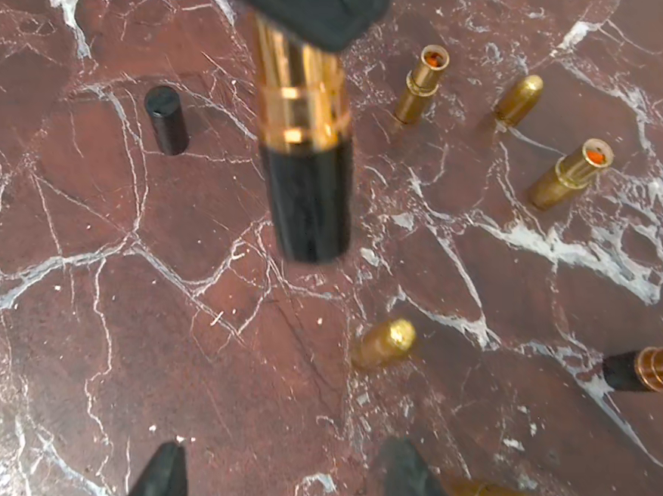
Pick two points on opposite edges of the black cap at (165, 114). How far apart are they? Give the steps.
Physical size ≈ 4.5 cm
Edge pixels: (158, 85), (175, 155)
Size in pixels = √((175 − 158)² + (155 − 85)²) = 72 px
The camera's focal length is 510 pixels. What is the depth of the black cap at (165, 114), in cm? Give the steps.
Distance from the camera = focal length × physical size / size in pixels = 510 × 4.5 / 72 = 31.9 cm
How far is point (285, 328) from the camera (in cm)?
29.0
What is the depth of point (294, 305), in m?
0.295
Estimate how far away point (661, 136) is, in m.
0.354
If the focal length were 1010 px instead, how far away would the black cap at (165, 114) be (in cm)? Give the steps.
Distance from the camera = focal length × physical size / size in pixels = 1010 × 4.5 / 72 = 63.1 cm
